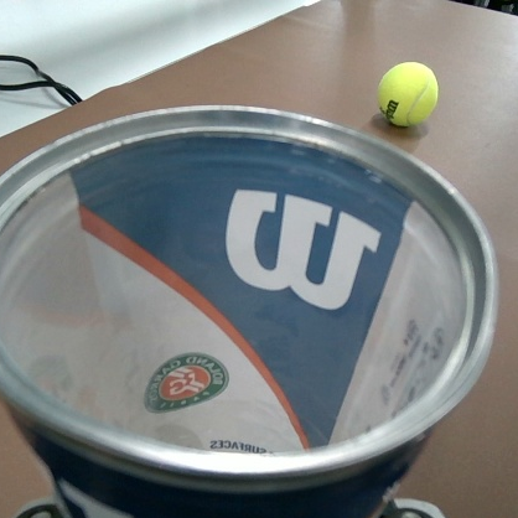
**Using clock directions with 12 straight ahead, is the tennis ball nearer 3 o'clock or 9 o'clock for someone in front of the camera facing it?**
9 o'clock

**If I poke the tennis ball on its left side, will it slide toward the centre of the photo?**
no

